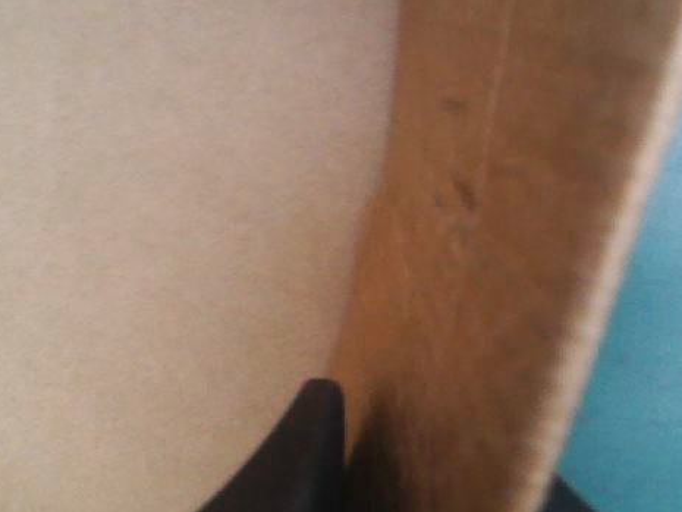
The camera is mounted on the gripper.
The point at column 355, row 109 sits 147 mm from the camera.
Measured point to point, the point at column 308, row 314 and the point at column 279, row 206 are 25 mm apart.
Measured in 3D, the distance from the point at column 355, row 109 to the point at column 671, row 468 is 108 mm.
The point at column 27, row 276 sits 171 mm from the camera.
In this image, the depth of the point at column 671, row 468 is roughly 163 mm.
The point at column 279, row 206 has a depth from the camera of 155 mm.
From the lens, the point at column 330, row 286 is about 157 mm away.
